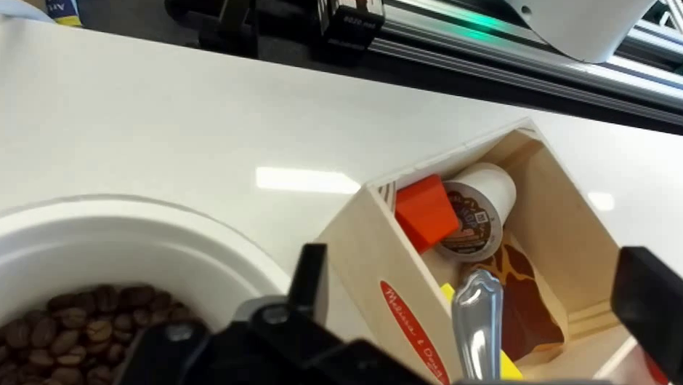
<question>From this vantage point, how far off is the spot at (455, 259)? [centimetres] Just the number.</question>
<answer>30</answer>
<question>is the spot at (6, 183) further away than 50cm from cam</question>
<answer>no</answer>
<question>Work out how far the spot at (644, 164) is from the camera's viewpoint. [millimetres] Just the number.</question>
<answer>446</answer>
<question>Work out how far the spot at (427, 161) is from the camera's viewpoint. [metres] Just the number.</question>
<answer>0.26</answer>
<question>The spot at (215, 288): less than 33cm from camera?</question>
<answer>yes</answer>
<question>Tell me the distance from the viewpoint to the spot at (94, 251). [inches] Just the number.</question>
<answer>8</answer>
